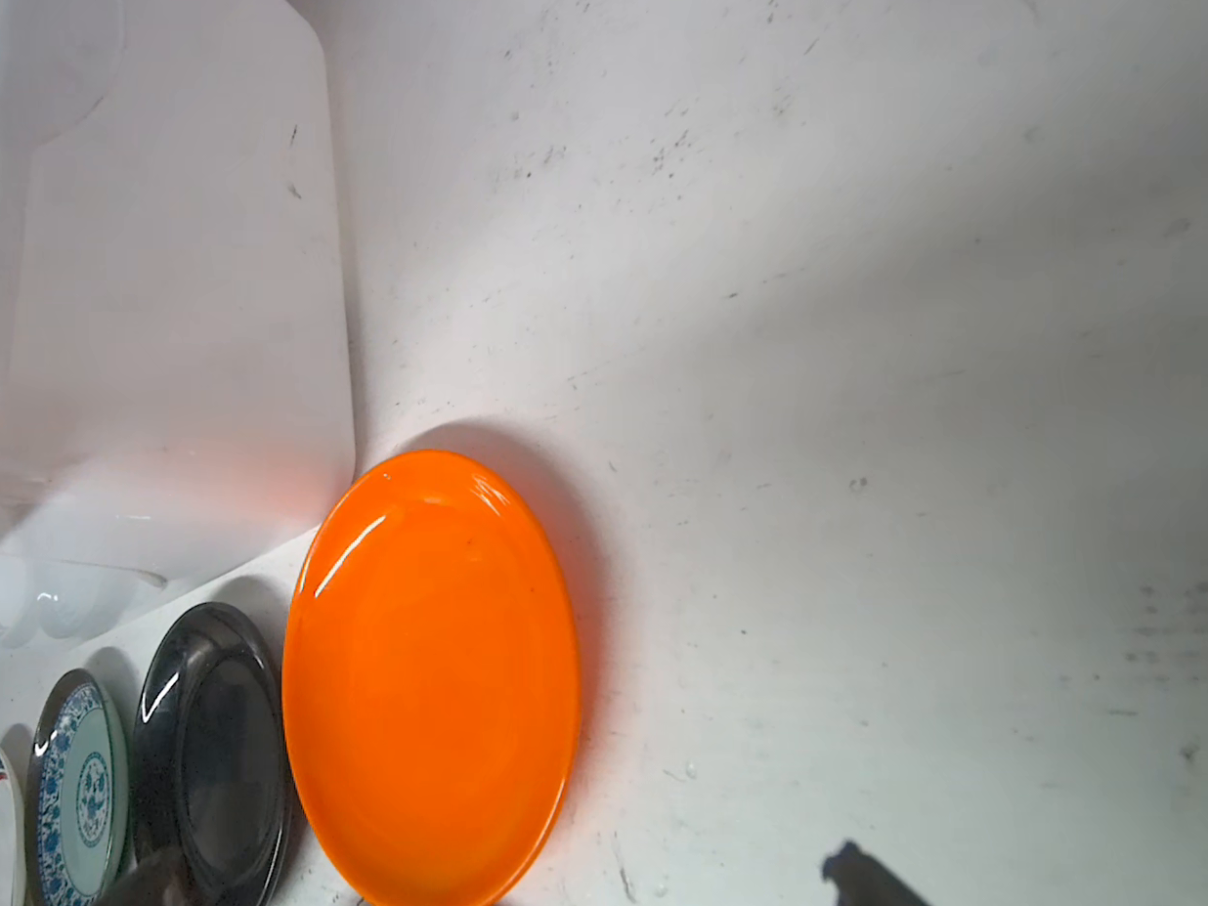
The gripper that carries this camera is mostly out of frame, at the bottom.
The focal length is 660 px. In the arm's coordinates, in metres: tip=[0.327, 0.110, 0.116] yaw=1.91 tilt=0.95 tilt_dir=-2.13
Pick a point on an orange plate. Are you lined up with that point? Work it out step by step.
Orange plate: at (431, 642)
Going straight down, the gripper lands at: (765, 791)
Error right in the image ~ -0.120 m
Error up in the image ~ 0.039 m
Image right, in the arm's axes = (cos(yaw), sin(yaw)) = (cos(1.91), sin(1.91)) = (-0.333, 0.943)
Image up, in the arm's axes = (-sin(yaw), cos(yaw)) = (-0.943, -0.333)
Move = error right * image right + error up * image up = -0.120 * (-0.333, 0.943) + 0.039 * (-0.943, -0.333) = (0.003, -0.126) m
Target = tip + move = (0.327, 0.110) + (0.003, -0.126) = (0.330, -0.016) m
Length of the move = sqrt(0.003**2 + (-0.126)**2) = 0.126 m
Lined up (within 0.02 m)? 0.126 >= 0.02, so no
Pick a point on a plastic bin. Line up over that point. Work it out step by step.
Plastic bin: at (79, 431)
Going straight down, the gripper lands at: (765, 791)
Error right in the image ~ -0.145 m
Error up in the image ~ 0.092 m
Image right, in the arm's axes = (cos(yaw), sin(yaw)) = (cos(1.91), sin(1.91)) = (-0.333, 0.943)
Image up, in the arm's axes = (-sin(yaw), cos(yaw)) = (-0.943, -0.333)
Move = error right * image right + error up * image up = -0.145 * (-0.333, 0.943) + 0.092 * (-0.943, -0.333) = (-0.038, -0.167) m
Target = tip + move = (0.327, 0.110) + (-0.038, -0.167) = (0.289, -0.057) m
Length of the move = sqrt((-0.038)**2 + (-0.167)**2) = 0.171 m
Already lined up (within 0.02 m)? 0.171 >= 0.02, so no
